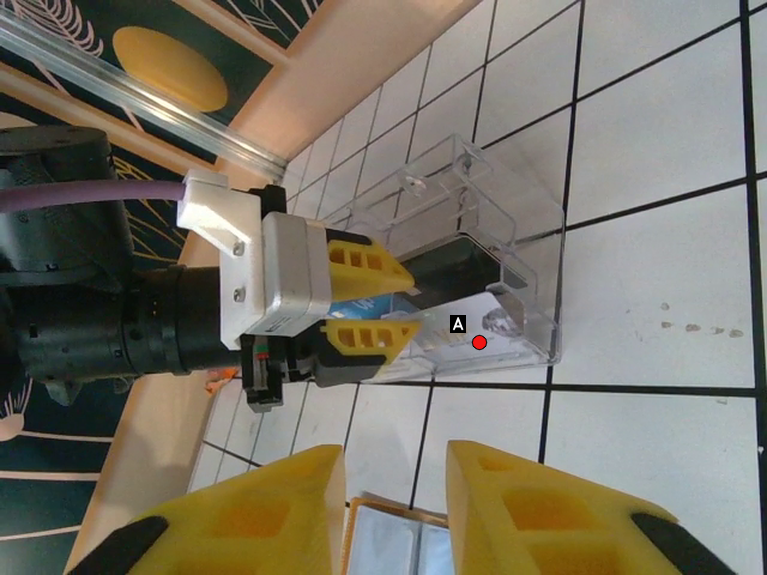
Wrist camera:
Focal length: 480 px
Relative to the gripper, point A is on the right.
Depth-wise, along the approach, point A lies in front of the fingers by 181 mm.
